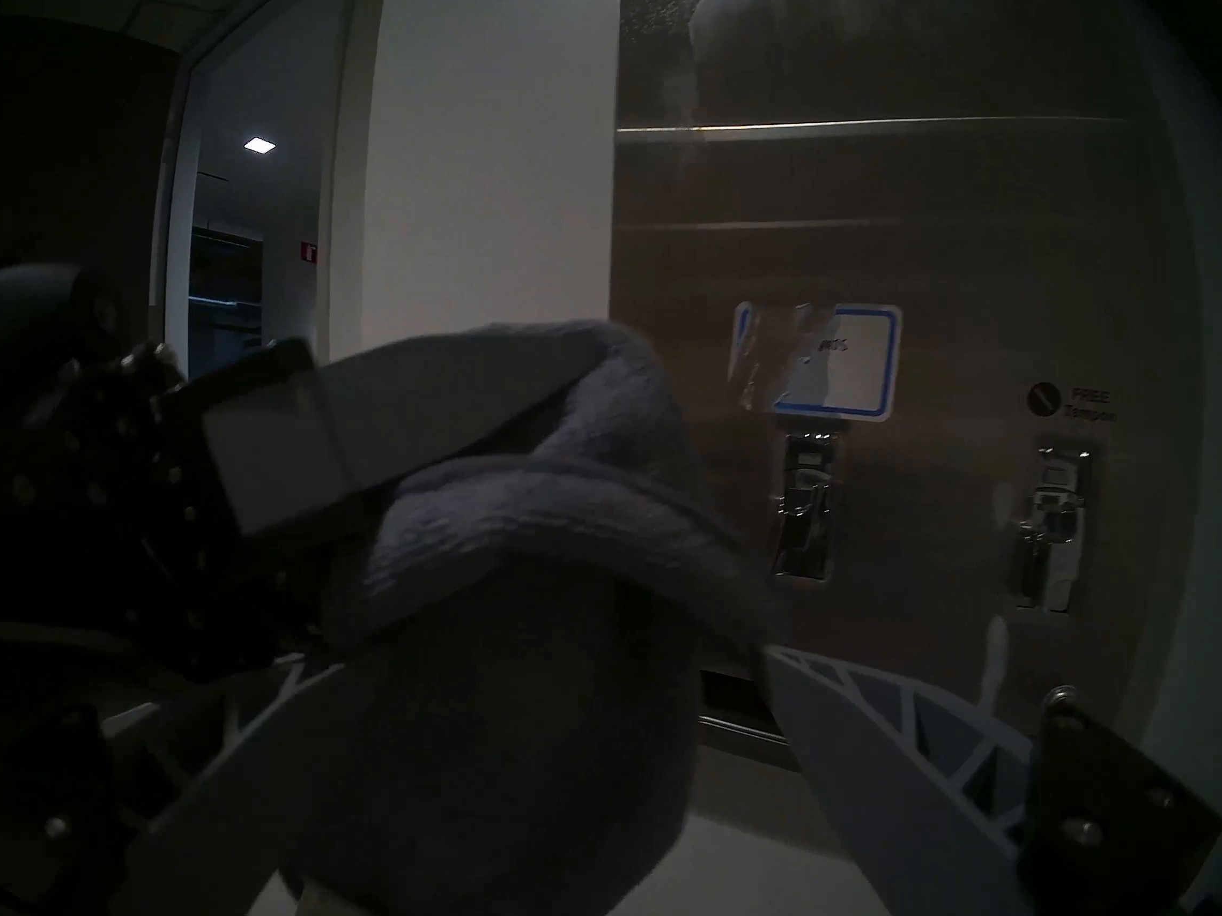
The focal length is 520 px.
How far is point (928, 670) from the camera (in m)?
0.254
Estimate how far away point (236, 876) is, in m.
0.063
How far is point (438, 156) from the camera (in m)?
0.437
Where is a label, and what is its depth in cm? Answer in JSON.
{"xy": [842, 375], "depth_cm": 25.9}
